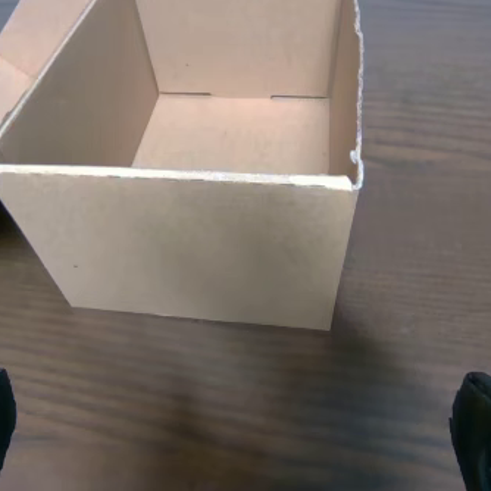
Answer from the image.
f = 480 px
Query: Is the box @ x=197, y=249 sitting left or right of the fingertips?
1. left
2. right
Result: 1
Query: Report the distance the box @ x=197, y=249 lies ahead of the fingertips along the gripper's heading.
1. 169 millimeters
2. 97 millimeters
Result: 2
